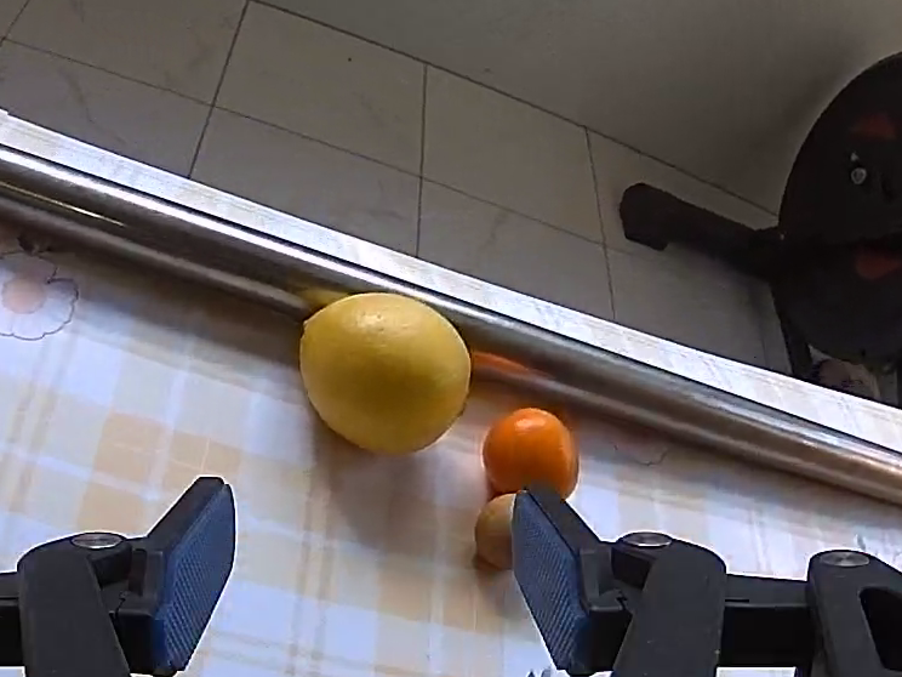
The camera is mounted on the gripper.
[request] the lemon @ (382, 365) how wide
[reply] 5.9 centimeters, roughly.
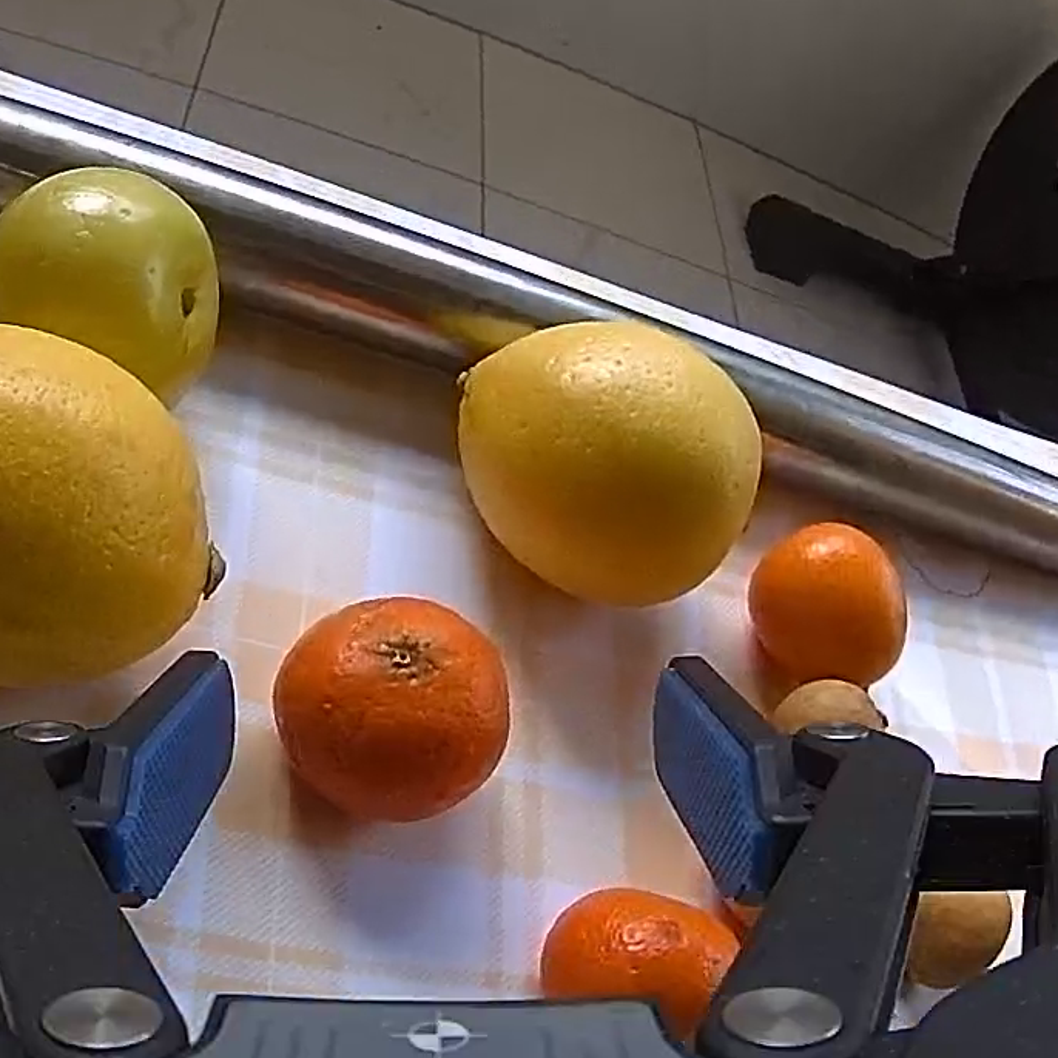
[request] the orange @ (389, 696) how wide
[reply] 3.9 centimeters, roughly.
